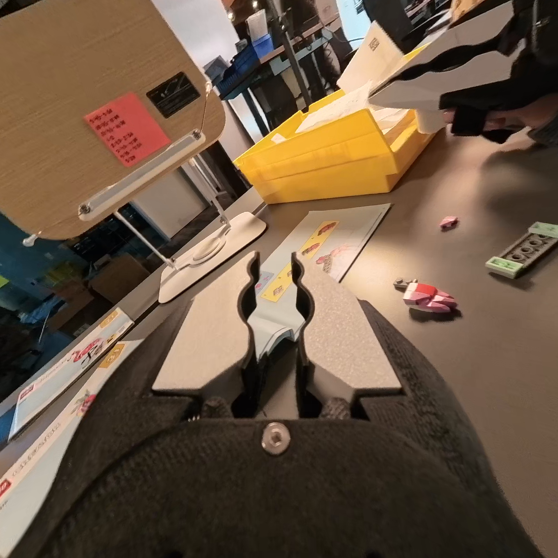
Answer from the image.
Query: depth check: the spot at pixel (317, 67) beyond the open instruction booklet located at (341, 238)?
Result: Yes
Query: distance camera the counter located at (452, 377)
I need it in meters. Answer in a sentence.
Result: In camera coordinates, the counter located at (452, 377) has a depth of 0.130 meters.
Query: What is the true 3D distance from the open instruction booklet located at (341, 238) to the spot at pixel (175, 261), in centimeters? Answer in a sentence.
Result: Measured point to point, the open instruction booklet located at (341, 238) and the spot at pixel (175, 261) are 32.2 centimeters apart.
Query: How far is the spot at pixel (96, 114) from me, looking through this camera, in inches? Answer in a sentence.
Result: In this image, the depth of the spot at pixel (96, 114) is roughly 12.9 inches.
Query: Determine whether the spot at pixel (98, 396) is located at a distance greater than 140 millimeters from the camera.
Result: No
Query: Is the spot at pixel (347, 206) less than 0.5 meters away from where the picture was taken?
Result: Yes
